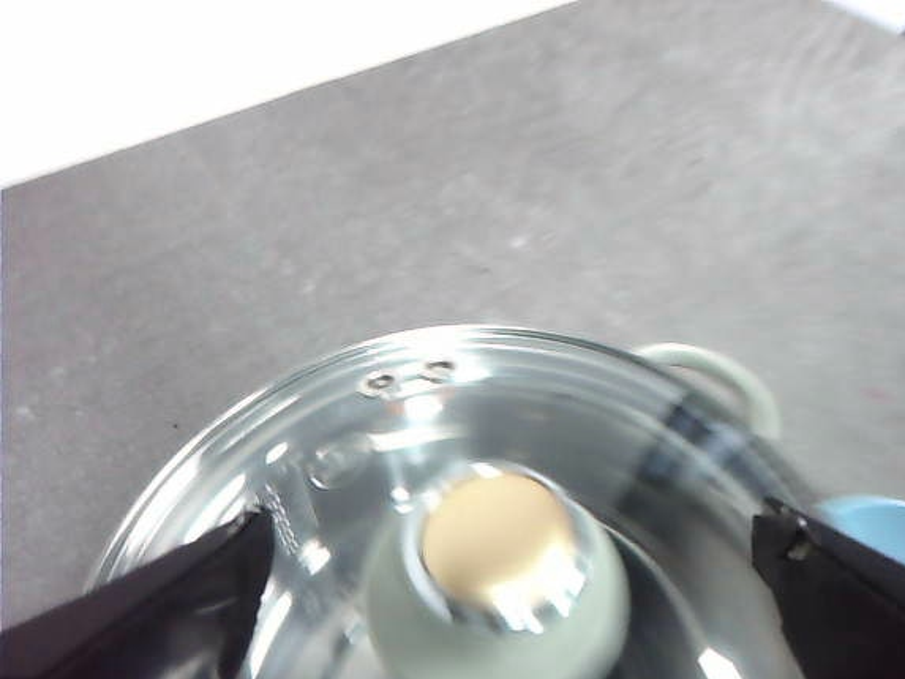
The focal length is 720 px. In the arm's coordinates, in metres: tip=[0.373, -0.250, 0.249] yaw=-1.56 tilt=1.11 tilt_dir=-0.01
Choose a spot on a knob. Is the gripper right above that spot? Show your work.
Knob: at (498, 592)
Going straight down, the gripper lands at: (510, 658)
Offset right in the image ~ -0.004 m
Offset up in the image ~ 0.006 m
Image right, in the arm's axes = (cos(yaw), sin(yaw)) = (cos(-1.56), sin(-1.56)) = (0.011, -1.000)
Image up, in the arm's axes = (-sin(yaw), cos(yaw)) = (1.000, 0.011)
Move = offset right * image right + offset up * image up = -0.004 * (0.011, -1.000) + 0.006 * (1.000, 0.011) = (0.006, 0.004) m
New position = tip + move = (0.373, -0.250) + (0.006, 0.004) = (0.379, -0.246) m
Distance to move = sqrt(0.006**2 + 0.004**2) = 0.007 m
Lined up (within 0.02 m)? 0.007 < 0.02, so yes
